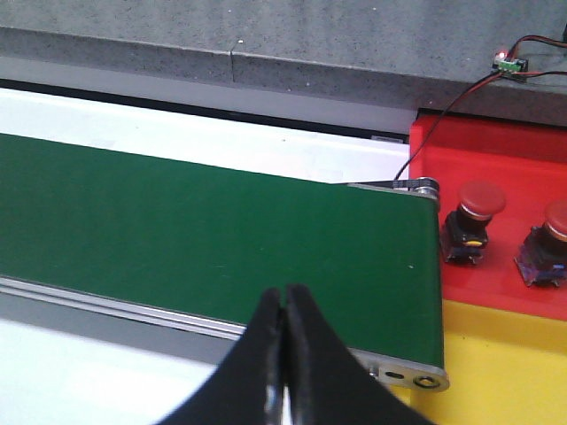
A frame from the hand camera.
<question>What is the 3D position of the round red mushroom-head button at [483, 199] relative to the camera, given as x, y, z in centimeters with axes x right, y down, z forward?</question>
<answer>16.6, -0.2, 35.9</answer>
